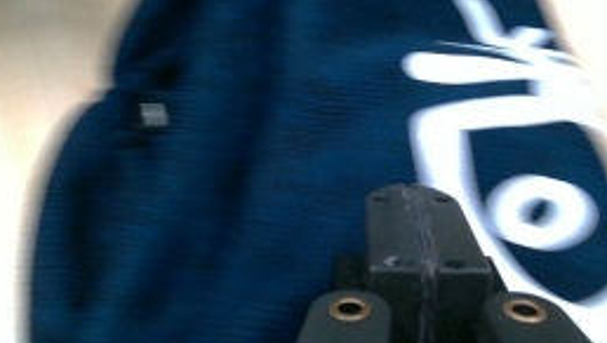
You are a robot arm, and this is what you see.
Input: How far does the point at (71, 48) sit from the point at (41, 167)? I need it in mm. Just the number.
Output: 72
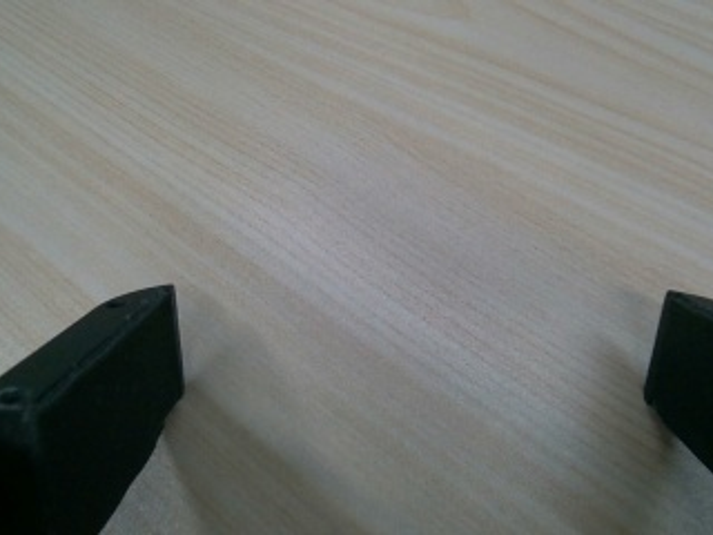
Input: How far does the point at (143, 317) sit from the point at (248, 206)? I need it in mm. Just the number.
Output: 53
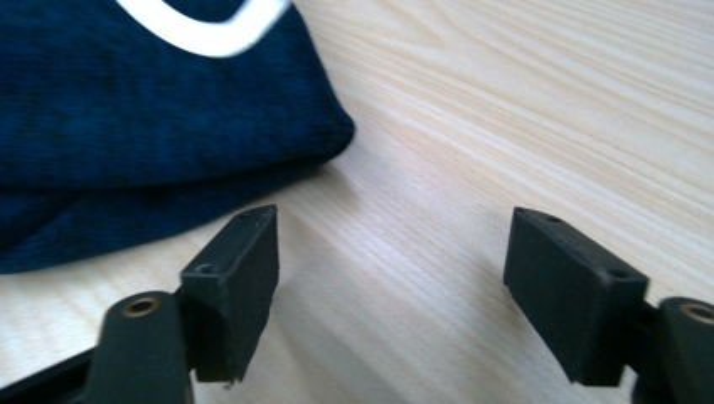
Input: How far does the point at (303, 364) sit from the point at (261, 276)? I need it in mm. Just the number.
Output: 37
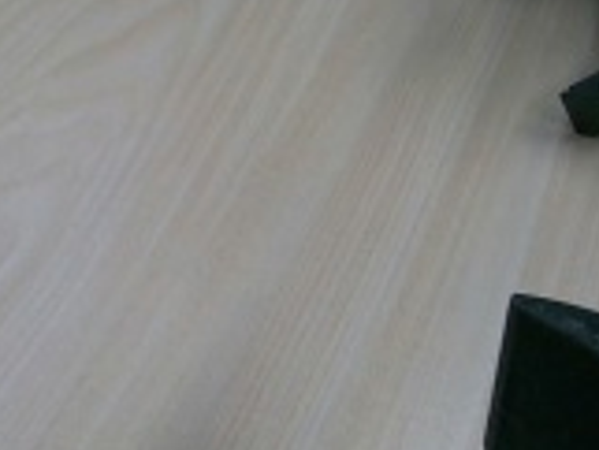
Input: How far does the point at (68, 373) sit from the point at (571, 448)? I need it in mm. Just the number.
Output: 127
